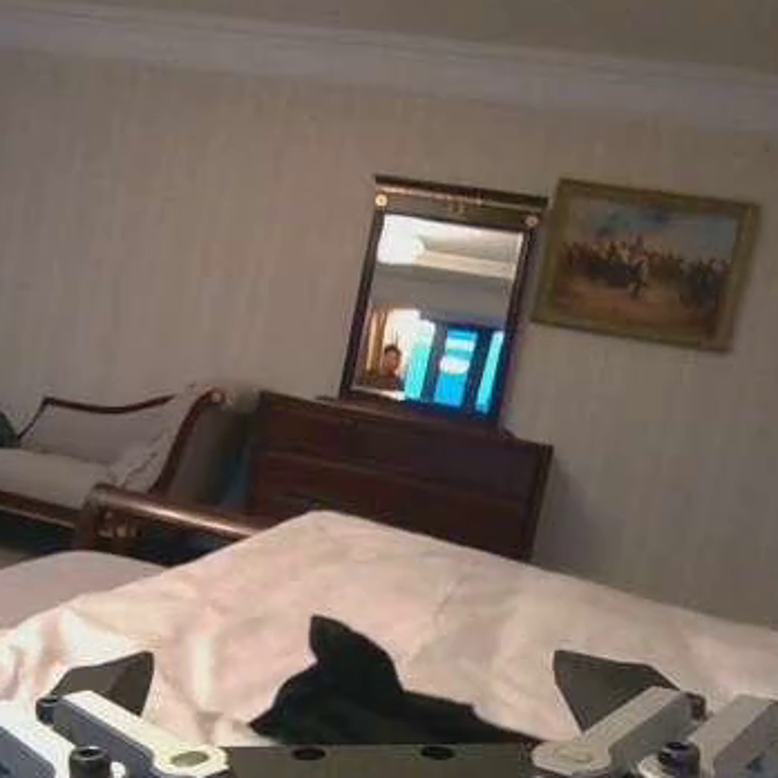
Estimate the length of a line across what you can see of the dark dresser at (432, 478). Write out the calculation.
Physical size ≈ 111.8 cm
Edges: (254, 449), (542, 497)
Apparent size = √((542 - 254)² + (497 - 449)²) = 292 px
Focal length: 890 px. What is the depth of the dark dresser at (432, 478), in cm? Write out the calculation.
Depth = focal length · physical size / apparent size = 890 · 111.8 / 292 = 340.8 cm
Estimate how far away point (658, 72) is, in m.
3.579
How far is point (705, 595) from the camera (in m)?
3.591
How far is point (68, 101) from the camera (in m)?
4.151
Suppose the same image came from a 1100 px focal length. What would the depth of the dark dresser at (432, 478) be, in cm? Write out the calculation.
Depth = focal length · physical size / apparent size = 1100 · 111.8 / 292 = 421.2 cm
